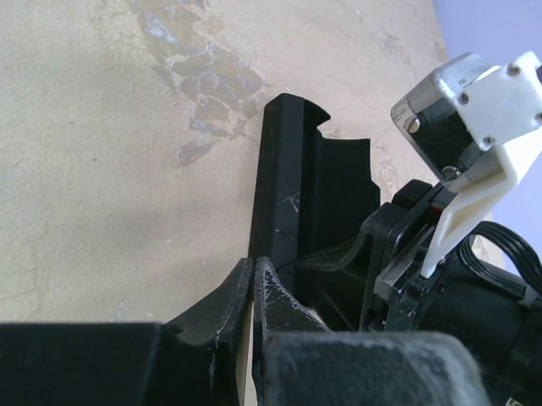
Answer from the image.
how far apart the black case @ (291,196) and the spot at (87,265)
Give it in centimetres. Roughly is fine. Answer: Around 14 centimetres, point to point.
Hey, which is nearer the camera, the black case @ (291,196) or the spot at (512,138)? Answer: That's the spot at (512,138).
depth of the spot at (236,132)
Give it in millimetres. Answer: Somewhere near 264 millimetres.
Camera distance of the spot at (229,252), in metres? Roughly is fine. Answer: I'd estimate 0.24 metres.
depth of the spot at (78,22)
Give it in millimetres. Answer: That's 204 millimetres.
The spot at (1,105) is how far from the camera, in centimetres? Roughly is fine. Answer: Approximately 17 centimetres.
